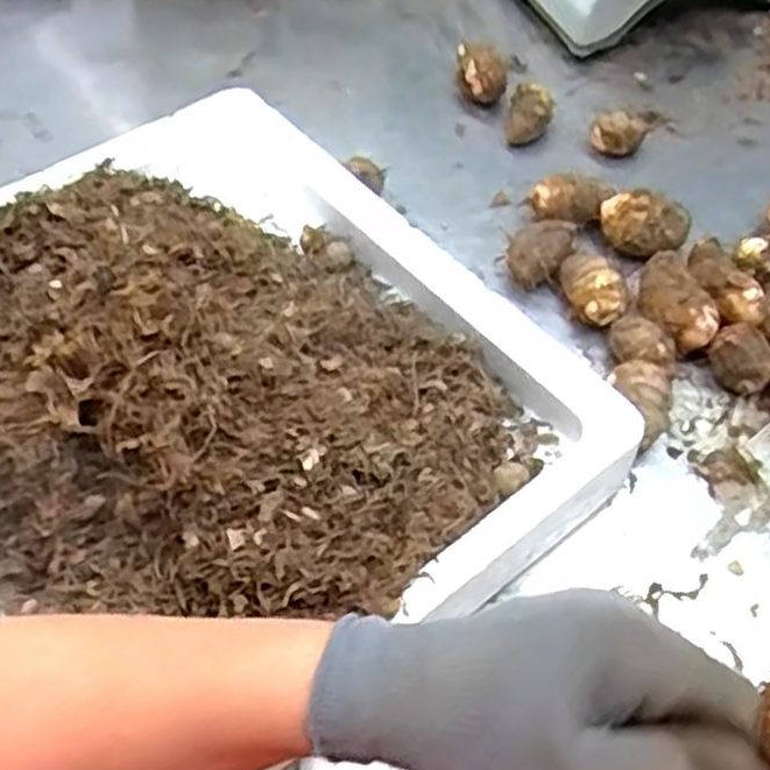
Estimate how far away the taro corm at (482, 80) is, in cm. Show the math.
Opposite edges: (481, 44), (481, 109)
True span ~ 5.8 cm
Span in pixels = 109 - 44 = 65 px
Focal length ~ 890 px
Depth = focal length * true span / span in pixels = 890 * 5.8 / 65 = 79.4 cm
